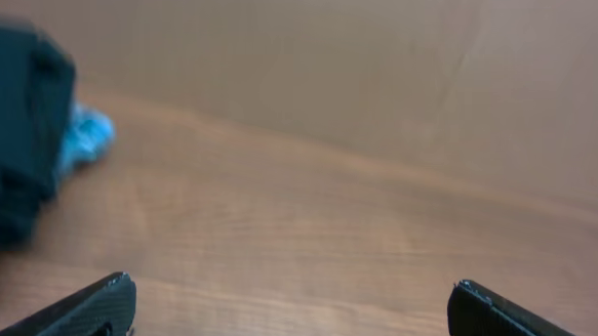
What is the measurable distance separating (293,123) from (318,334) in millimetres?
410

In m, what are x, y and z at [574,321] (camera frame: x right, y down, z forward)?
(0.337, 0.187, 0.404)

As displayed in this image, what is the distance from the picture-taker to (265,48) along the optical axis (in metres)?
0.552

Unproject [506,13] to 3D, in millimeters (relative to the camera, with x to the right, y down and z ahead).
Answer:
(357, -266, 578)

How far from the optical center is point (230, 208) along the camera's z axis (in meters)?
0.391

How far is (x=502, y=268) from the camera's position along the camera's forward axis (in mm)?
455

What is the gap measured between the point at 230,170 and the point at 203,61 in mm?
209

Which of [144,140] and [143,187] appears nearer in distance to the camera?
[143,187]

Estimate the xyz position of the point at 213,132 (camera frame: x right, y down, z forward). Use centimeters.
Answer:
(-13.8, -5.7, 54.1)

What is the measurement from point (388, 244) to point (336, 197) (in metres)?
0.101

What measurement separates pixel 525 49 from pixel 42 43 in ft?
2.386

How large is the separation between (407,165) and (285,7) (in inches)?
14.80

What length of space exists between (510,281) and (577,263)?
19.8 cm

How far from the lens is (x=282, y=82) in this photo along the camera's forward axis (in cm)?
58.3

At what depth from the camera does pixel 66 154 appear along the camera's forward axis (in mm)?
333

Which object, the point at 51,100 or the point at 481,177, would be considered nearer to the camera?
the point at 51,100

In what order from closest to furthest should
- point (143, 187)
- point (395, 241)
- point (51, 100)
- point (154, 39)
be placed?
point (51, 100) < point (143, 187) < point (395, 241) < point (154, 39)

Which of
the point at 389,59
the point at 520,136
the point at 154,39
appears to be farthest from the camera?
the point at 520,136

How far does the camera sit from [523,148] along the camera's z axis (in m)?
0.720

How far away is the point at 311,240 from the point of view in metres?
0.386

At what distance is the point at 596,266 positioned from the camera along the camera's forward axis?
545mm

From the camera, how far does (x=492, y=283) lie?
42.1 cm

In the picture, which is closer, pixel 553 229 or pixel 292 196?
pixel 292 196
